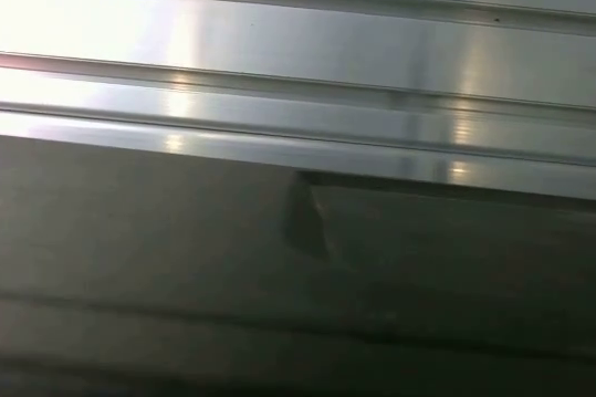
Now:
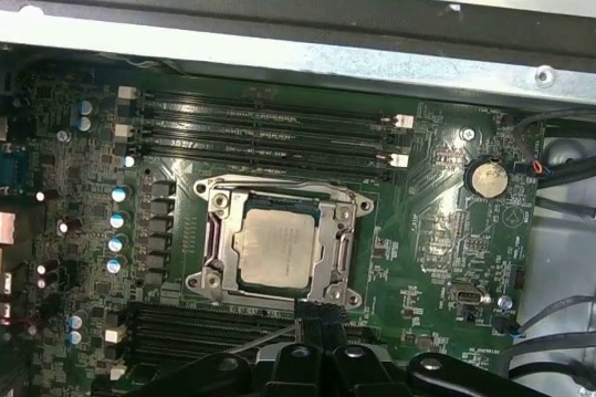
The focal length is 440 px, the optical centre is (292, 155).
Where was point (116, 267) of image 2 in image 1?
out of view
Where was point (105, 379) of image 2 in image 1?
out of view
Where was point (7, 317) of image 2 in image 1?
out of view
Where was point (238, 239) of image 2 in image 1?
out of view
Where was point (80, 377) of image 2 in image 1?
out of view
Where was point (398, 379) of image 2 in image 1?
on the gripper
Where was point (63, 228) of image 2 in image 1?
out of view
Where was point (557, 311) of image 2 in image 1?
out of view
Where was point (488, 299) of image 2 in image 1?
out of view
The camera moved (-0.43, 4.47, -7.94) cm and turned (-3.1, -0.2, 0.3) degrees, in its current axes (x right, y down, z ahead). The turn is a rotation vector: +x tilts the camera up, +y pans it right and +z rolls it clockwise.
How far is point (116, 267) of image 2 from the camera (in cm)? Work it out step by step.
Match in image 1: out of view, so can't triangulate
Depth ~ 25.0 cm
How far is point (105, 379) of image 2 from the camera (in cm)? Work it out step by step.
Match in image 1: out of view, so can't triangulate
Depth ~ 26.0 cm
